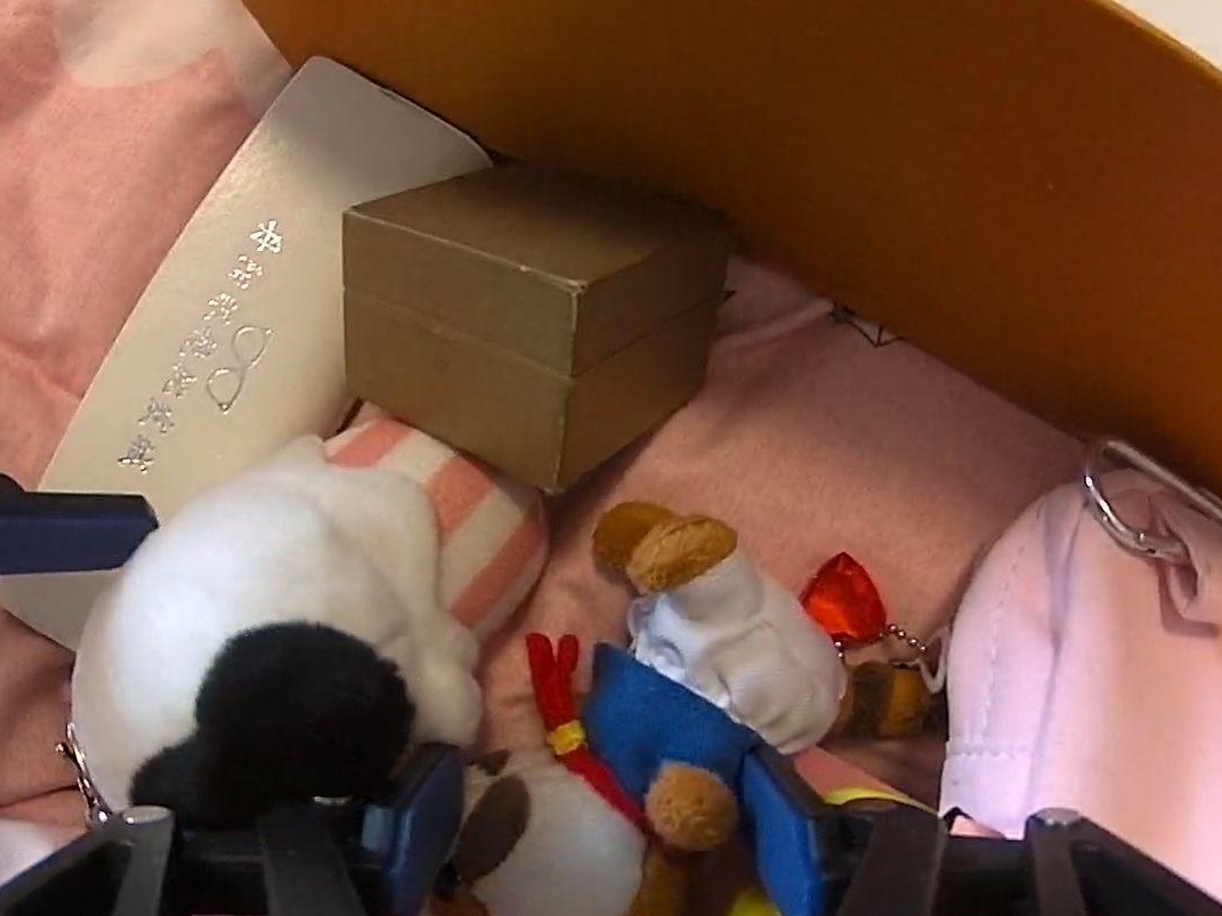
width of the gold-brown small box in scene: 3.0 inches
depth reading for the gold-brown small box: 5.6 inches
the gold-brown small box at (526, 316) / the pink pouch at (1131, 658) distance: 4.9 inches
